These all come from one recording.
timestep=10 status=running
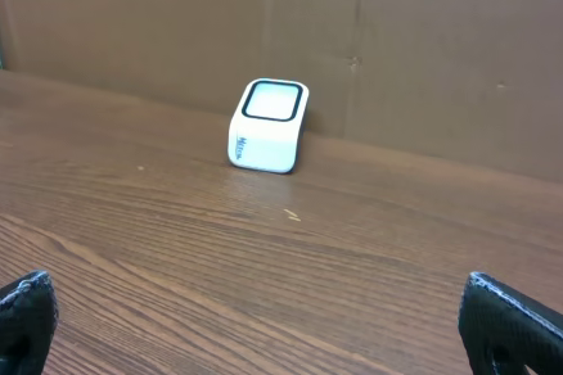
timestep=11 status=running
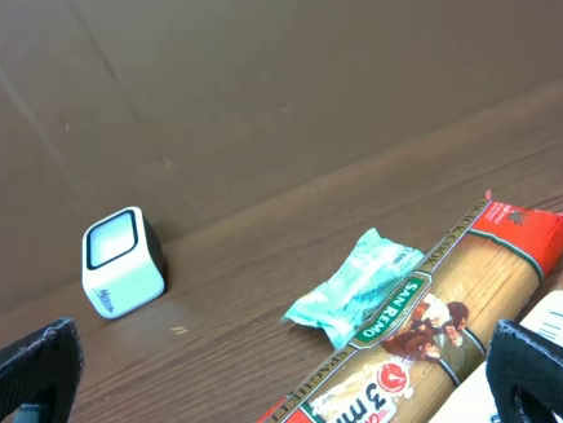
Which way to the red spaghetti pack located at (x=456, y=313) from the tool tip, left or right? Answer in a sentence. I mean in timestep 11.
To bring the tool in line with the red spaghetti pack located at (x=456, y=313), nudge it right.
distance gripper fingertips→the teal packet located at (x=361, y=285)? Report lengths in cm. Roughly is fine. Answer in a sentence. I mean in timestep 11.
The distance from the fingertips to the teal packet located at (x=361, y=285) is 28 cm.
